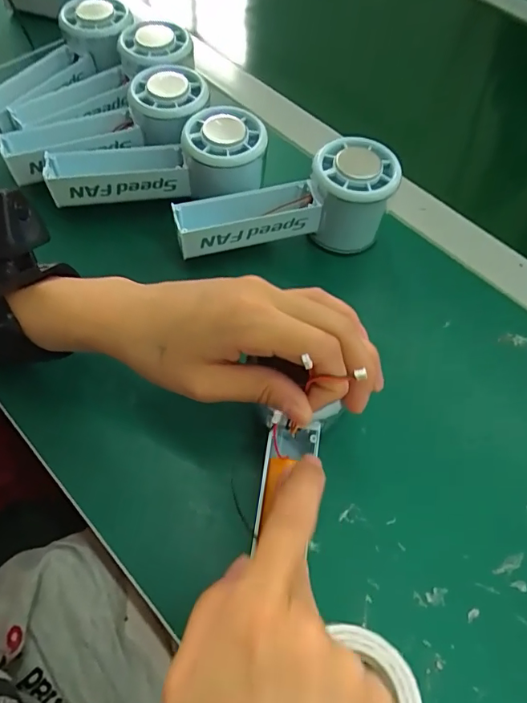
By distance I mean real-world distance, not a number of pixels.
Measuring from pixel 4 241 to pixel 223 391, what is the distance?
0.119 m

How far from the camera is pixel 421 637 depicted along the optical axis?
0.231m

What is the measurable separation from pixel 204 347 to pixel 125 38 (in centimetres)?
29.1

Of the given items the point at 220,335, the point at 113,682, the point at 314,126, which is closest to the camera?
the point at 220,335

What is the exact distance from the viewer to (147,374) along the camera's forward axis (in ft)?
0.722

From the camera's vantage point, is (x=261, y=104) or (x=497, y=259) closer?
(x=497, y=259)

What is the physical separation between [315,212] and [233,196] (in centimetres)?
5.6

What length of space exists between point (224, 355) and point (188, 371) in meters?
0.017

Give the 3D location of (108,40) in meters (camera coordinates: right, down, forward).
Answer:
(-0.121, -0.242, 0.362)

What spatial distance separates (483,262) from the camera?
35.4 centimetres

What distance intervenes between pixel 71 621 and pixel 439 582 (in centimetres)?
27.1

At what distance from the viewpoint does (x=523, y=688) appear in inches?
8.76

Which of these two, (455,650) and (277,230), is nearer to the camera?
(455,650)

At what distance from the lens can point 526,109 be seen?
0.996 meters

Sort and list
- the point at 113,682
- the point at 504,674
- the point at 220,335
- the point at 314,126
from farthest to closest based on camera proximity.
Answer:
the point at 314,126 → the point at 113,682 → the point at 504,674 → the point at 220,335

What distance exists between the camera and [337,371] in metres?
0.200

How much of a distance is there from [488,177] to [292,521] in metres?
0.966

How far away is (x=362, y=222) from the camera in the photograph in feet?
1.028

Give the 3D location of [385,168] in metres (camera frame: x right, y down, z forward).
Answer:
(0.080, -0.121, 0.308)

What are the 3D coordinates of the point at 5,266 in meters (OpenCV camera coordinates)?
(-0.121, -0.040, 0.218)

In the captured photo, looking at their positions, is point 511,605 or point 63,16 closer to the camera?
point 511,605

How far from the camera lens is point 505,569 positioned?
0.247 meters

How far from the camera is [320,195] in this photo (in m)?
0.306
